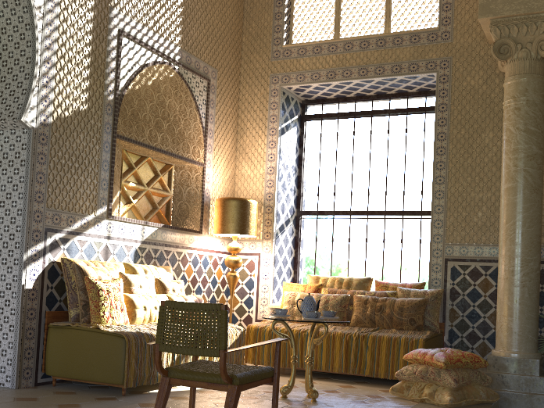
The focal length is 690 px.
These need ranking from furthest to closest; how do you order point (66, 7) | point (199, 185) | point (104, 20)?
point (199, 185), point (104, 20), point (66, 7)

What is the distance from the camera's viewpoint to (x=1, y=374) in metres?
8.14

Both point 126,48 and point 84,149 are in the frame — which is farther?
point 126,48

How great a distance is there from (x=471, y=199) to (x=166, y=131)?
4916 mm

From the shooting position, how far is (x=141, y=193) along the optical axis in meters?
10.8

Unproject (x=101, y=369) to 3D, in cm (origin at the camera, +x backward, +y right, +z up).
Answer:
(-796, -199, -192)

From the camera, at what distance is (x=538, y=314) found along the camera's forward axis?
963cm

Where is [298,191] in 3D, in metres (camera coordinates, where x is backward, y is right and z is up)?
(-13.32, 0.52, 0.24)

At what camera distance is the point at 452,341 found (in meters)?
10.8

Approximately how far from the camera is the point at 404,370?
879 centimetres

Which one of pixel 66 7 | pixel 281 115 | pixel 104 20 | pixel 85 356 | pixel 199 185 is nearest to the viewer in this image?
pixel 85 356

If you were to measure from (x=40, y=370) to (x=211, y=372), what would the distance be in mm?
3776

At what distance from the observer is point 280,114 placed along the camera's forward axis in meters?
12.7

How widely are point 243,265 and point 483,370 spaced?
4.76 meters

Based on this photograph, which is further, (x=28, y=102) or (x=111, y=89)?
(x=111, y=89)

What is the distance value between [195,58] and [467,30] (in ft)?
14.6

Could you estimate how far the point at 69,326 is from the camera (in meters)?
8.26

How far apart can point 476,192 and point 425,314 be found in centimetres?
211

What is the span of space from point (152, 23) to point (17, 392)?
226 inches

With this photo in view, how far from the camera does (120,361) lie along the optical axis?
309 inches

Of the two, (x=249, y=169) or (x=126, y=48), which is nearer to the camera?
(x=126, y=48)

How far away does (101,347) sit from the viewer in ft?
26.2

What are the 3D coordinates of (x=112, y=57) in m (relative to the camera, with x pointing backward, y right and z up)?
(-9.78, -2.20, 2.02)
